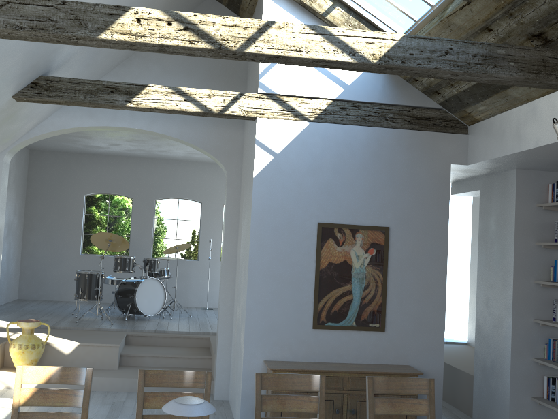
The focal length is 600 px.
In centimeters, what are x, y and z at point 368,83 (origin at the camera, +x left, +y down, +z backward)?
(-91, -128, -619)

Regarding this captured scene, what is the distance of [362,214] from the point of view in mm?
6103

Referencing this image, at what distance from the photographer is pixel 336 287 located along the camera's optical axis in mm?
6021

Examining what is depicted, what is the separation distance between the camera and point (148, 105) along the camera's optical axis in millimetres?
5833

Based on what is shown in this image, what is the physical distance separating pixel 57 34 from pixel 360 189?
3345mm

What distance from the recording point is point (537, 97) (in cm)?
511

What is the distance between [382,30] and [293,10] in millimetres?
917

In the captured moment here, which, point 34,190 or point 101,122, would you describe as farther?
point 34,190

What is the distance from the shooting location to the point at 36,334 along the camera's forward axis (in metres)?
7.95

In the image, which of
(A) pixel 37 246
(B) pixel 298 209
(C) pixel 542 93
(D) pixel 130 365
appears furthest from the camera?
(A) pixel 37 246

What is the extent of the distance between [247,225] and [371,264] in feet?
4.34

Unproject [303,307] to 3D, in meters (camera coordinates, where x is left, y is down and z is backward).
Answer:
(-0.24, 0.96, -5.96)

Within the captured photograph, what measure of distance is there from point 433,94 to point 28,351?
538 cm

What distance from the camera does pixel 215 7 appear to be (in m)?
7.26

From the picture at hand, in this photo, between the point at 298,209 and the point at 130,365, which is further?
the point at 130,365

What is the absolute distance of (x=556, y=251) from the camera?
6.42 m

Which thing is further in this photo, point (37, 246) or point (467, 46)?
point (37, 246)

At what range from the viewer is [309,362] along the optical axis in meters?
5.90

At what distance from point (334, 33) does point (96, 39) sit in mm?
1575

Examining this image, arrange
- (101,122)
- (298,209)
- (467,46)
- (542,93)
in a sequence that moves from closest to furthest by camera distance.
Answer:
(467,46)
(542,93)
(298,209)
(101,122)

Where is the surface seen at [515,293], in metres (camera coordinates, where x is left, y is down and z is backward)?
(-2.43, 0.87, -6.32)

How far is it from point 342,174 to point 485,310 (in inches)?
92.4

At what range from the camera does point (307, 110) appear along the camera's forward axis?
6.08m
